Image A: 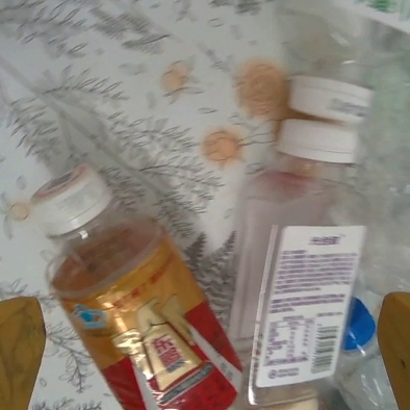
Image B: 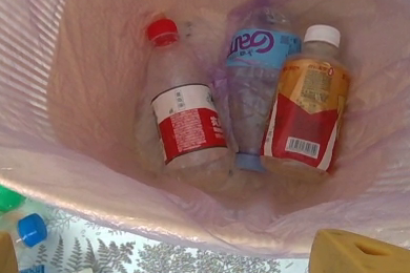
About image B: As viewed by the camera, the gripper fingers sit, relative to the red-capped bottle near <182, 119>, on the left.
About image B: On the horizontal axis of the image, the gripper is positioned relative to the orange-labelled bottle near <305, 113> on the left.
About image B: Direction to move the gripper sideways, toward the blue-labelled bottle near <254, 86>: right.
